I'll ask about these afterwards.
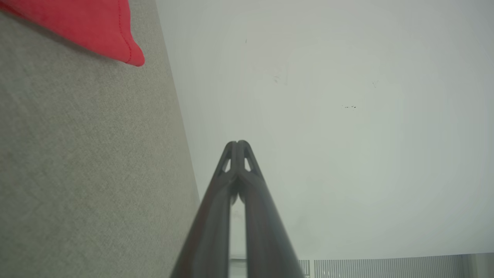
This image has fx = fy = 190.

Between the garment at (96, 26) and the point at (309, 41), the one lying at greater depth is the point at (309, 41).
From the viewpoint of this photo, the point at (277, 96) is 60.5 cm away.
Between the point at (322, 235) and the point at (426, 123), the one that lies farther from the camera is the point at (322, 235).
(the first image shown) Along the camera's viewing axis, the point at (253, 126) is 66.2 cm out.
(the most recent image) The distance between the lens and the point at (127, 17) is 17.5 cm.
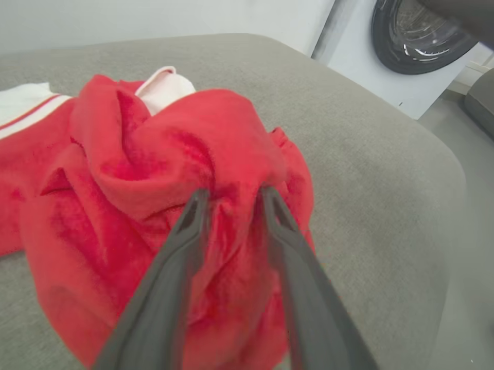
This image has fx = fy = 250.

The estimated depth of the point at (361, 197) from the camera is 23.9 cm.
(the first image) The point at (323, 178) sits 80.8 cm from the camera.
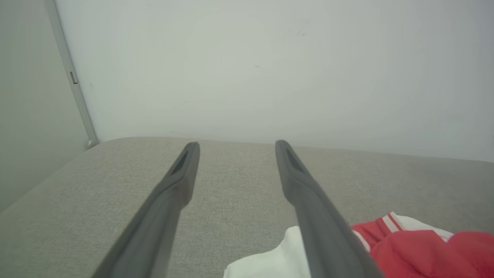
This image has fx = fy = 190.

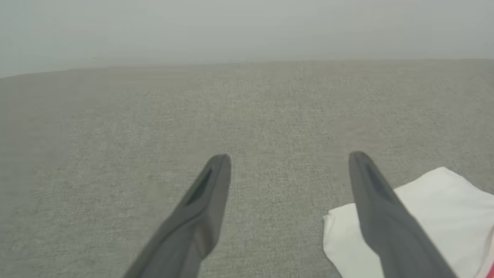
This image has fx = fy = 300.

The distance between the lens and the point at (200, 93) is 35.1 cm.
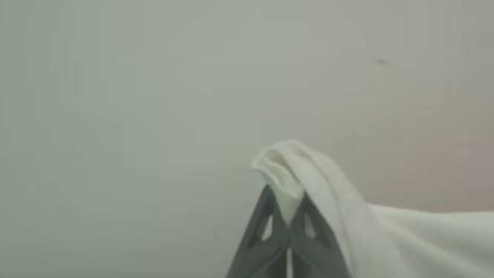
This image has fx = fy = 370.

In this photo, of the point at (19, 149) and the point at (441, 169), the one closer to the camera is the point at (441, 169).
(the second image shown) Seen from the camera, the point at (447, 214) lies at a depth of 26.5 cm.
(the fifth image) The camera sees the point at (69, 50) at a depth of 30.9 cm.
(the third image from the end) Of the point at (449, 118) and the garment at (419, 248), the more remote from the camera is the point at (449, 118).
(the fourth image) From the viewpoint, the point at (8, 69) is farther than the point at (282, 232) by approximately 38.8 cm.
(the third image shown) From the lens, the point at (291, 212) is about 27.4 cm away.
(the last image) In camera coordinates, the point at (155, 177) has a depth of 33.9 cm.
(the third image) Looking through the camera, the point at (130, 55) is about 53.5 cm away.
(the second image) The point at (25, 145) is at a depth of 15.2 cm.
